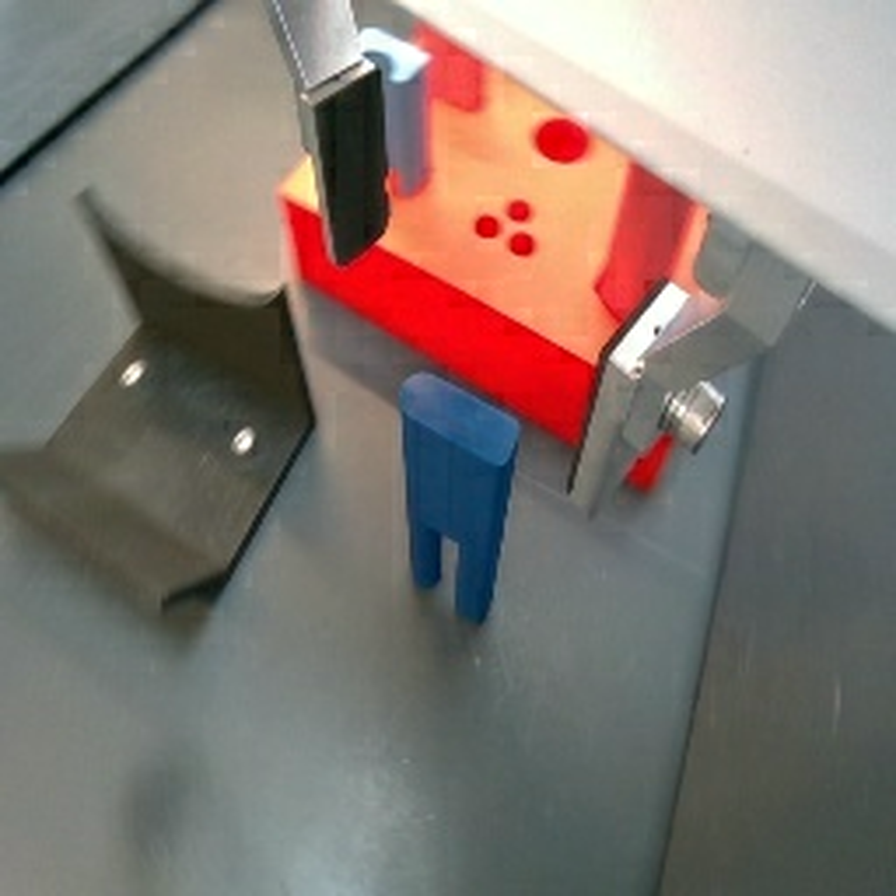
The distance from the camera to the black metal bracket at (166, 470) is 275 mm.
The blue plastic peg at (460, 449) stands 100 mm high.
